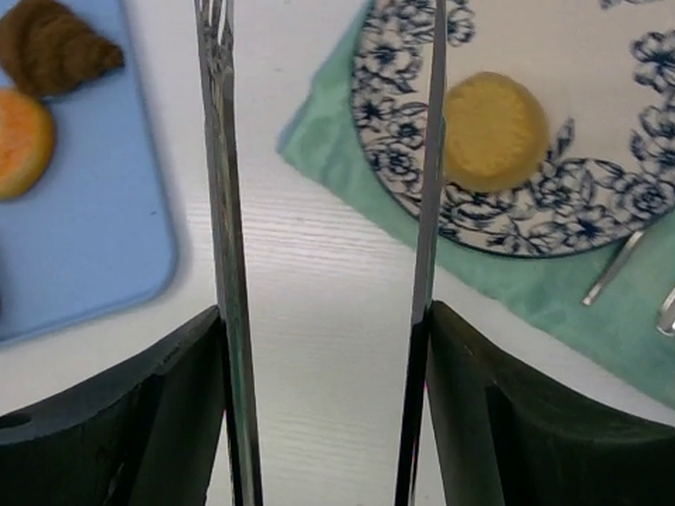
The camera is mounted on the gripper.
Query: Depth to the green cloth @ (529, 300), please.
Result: Approximately 325 millimetres.
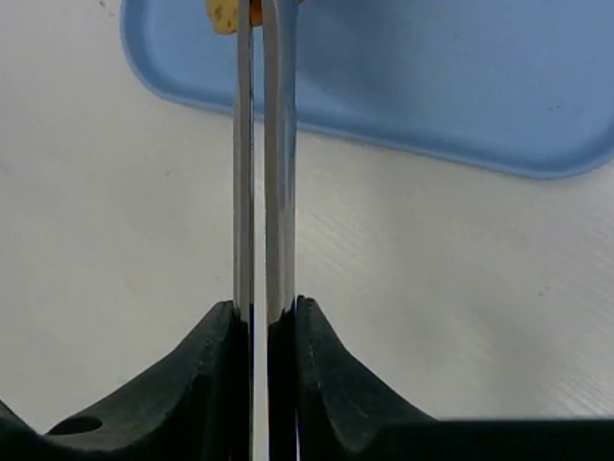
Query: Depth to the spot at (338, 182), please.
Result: Approximately 251 millimetres.
